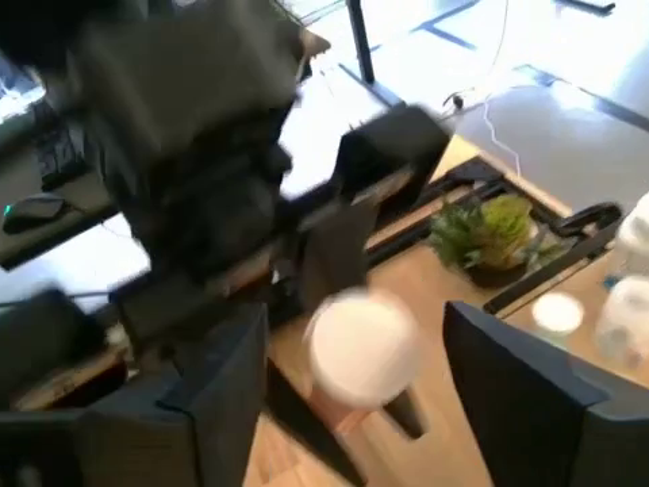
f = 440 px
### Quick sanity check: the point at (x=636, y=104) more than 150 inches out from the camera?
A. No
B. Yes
A

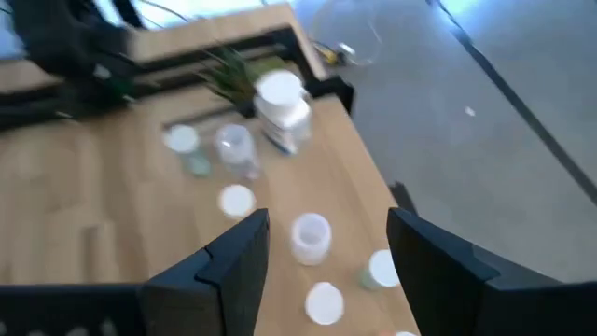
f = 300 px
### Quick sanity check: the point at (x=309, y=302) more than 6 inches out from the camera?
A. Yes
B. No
A

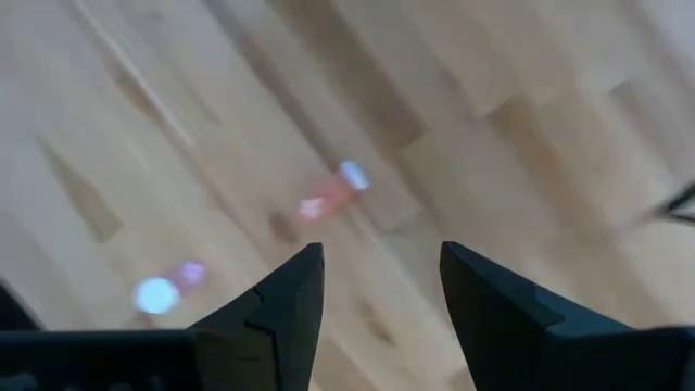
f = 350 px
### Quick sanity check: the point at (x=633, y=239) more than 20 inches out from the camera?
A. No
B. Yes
A

